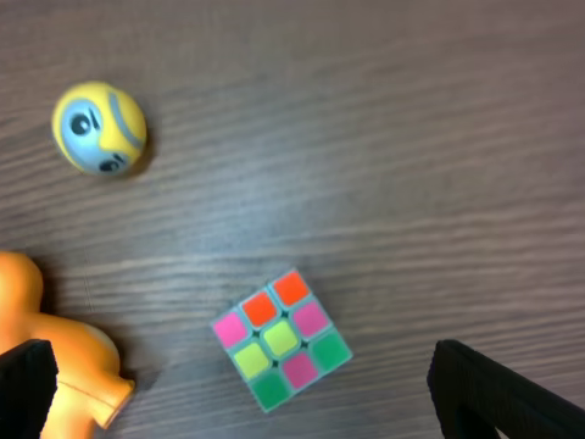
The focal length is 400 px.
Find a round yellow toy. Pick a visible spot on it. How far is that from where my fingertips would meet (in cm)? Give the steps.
Where the fingertips would meet: pixel (235, 363), depth ≈ 9.5 cm
Round yellow toy: pixel (98, 122), depth ≈ 23.2 cm
Ahead = object depth - fingertip depth = 23.2 - 9.5 = 13.7 cm
Right of the fingertips ≈ -8.1 cm
Down from the fingertips ≈ -9.1 cm
Straight-line distance = √(ahead² + right² + down²) = √(13.7² + (-8.1)² + (-9.1)²) = 18.3 cm
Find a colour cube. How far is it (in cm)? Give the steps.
Pixel: (277, 333)
Edge pixels: (251, 295), (309, 384)
Apparent size = √((309 - 251)² + (384 - 295)²) = 106 px
Actual size ≈ 5.5 cm
Depth = focal length · actual size / apparent size = 400 · 5.5 / 106 = 20.8 cm
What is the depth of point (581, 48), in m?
0.27
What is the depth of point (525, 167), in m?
0.26
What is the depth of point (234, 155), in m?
0.28
